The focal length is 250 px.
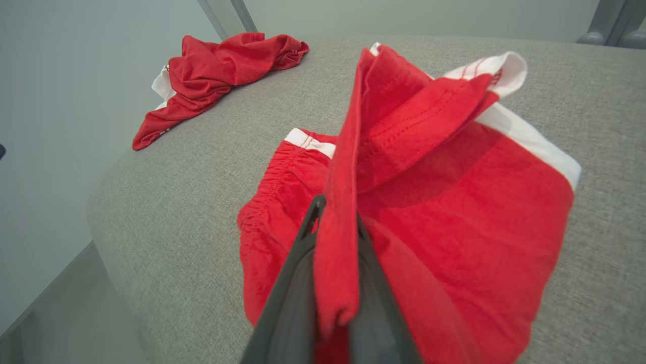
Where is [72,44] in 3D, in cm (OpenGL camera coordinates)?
(-56.3, 30.6, -52.5)

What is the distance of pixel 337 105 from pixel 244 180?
0.394 feet

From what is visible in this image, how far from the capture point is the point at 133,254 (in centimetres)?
24.6

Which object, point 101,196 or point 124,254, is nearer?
point 124,254

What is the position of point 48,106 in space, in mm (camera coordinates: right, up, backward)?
(-614, 165, -523)

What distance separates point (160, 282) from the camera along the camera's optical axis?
209mm

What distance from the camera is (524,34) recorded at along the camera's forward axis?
0.444 m

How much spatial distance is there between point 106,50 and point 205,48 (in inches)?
17.23

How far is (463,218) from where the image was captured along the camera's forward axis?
12.9 centimetres

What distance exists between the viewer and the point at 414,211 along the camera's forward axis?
13.7 cm

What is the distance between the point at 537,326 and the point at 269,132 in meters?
0.252

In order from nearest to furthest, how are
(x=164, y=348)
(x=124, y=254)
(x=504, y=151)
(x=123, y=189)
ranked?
(x=504, y=151)
(x=164, y=348)
(x=124, y=254)
(x=123, y=189)

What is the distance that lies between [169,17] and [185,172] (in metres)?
0.628

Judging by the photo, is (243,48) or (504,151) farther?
(243,48)

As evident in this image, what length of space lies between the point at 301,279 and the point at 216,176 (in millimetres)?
218

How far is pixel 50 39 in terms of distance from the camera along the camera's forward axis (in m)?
0.494

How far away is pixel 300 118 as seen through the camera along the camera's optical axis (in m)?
0.265

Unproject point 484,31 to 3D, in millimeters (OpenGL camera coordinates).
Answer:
(322, 296, -478)

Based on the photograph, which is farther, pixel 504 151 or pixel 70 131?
pixel 70 131

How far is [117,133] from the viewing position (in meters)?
0.638

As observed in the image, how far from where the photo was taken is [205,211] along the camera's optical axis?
233 mm

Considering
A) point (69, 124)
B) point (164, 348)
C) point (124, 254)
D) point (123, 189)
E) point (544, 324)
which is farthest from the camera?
point (69, 124)

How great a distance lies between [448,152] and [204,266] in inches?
7.71
